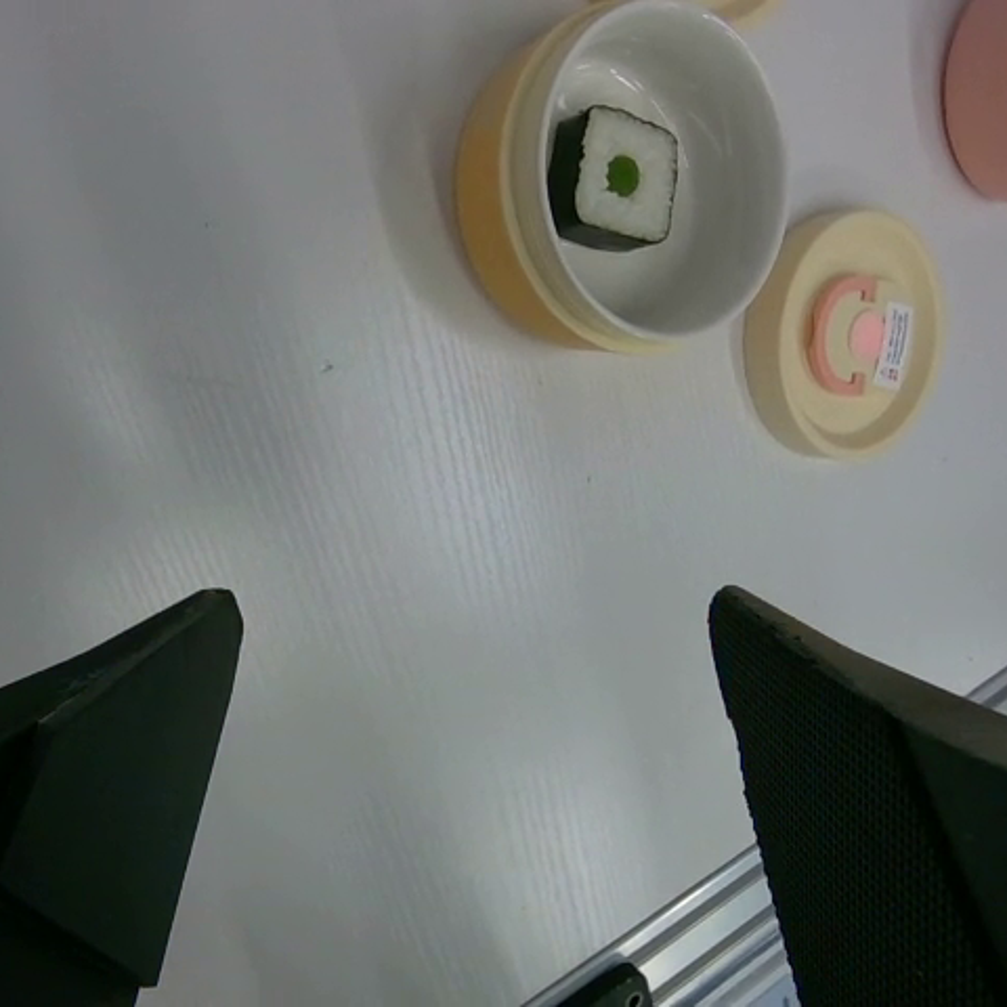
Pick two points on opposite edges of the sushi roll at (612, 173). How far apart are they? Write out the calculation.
Real size: about 4.6 cm
Endpoints: (602, 249), (621, 112)
Size in the image = sqrt((621 - 602)^2 + (249 - 112)^2) = 138 px
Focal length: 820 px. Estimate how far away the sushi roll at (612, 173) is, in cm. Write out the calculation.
Distance = focal length * real size / size in the image = 820 * 4.6 / 138 = 27.3 cm
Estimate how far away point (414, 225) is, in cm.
28.8
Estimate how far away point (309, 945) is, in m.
0.312
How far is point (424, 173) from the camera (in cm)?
28.6
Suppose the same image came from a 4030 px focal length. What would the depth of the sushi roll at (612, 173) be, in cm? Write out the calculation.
Distance = focal length * real size / size in the image = 4030 * 4.6 / 138 = 134.3 cm
